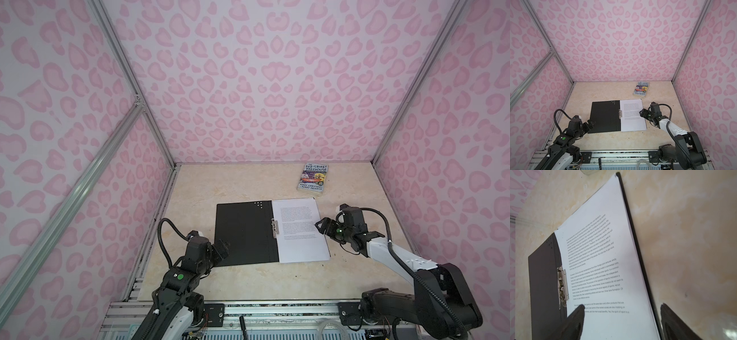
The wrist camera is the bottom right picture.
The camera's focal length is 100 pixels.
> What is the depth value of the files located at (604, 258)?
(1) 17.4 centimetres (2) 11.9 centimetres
(1)
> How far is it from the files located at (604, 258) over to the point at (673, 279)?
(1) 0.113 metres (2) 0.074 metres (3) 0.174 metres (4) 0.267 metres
(1)
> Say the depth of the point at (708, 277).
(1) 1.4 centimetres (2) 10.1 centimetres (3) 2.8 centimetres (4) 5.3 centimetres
(2)
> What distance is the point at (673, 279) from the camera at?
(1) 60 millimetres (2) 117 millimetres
(2)
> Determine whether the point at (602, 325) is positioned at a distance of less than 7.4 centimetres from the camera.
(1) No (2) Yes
(1)
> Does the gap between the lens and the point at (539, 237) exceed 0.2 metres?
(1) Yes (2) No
(1)
